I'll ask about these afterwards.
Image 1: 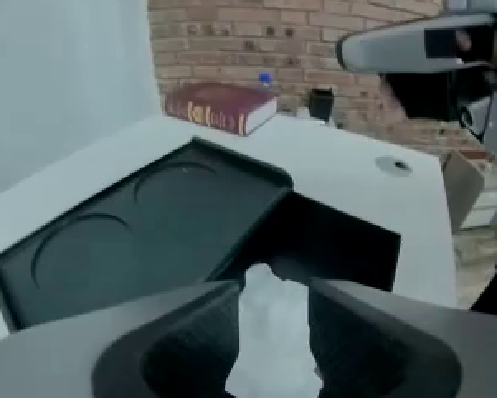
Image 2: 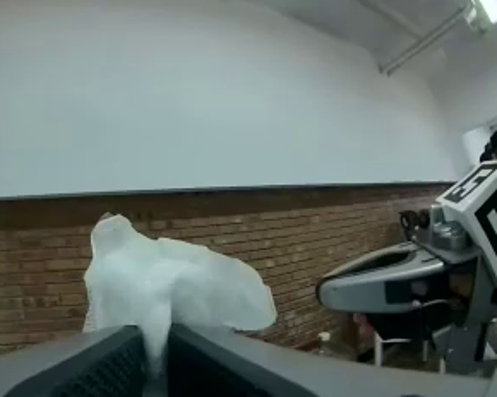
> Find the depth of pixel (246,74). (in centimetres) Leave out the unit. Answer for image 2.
205.8
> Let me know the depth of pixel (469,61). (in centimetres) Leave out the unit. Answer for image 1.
12.8
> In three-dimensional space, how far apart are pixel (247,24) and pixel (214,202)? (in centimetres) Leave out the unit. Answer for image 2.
175.1
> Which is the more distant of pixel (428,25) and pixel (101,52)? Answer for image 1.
pixel (101,52)
